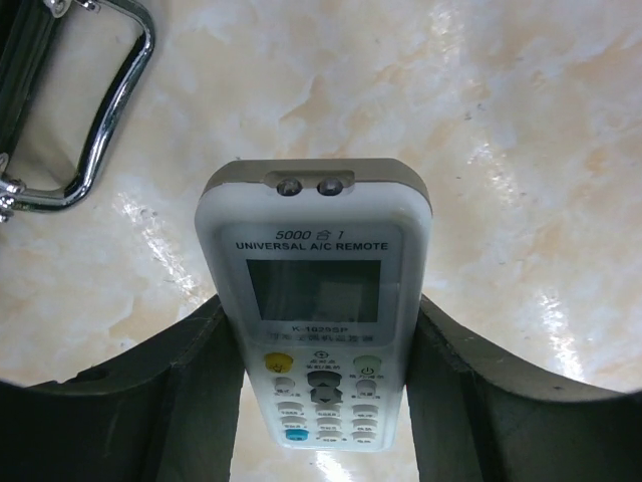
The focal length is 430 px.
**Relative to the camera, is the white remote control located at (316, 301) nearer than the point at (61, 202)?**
yes

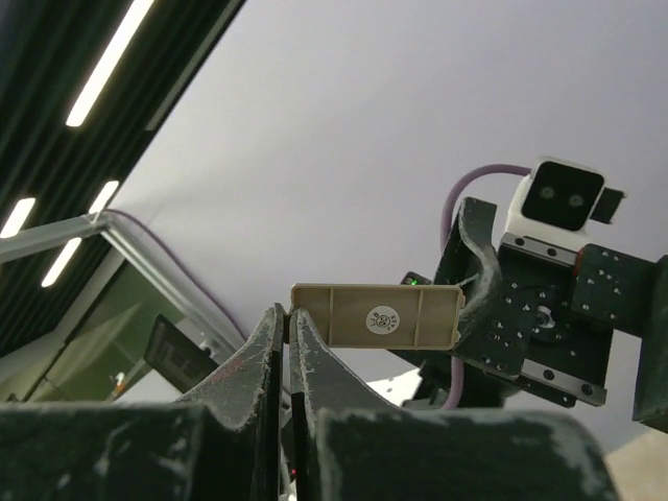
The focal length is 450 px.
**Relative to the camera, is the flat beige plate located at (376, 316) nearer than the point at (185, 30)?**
yes

